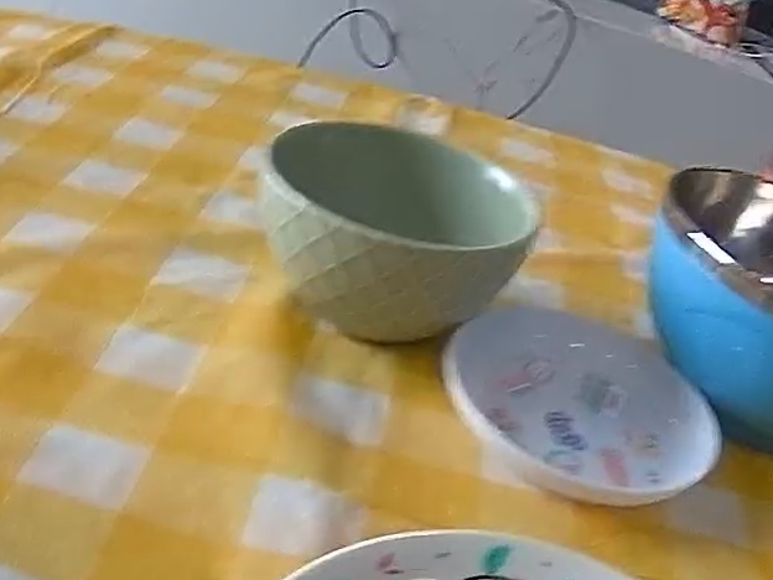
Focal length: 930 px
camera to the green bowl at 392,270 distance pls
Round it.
28 cm
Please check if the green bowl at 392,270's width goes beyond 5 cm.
Yes
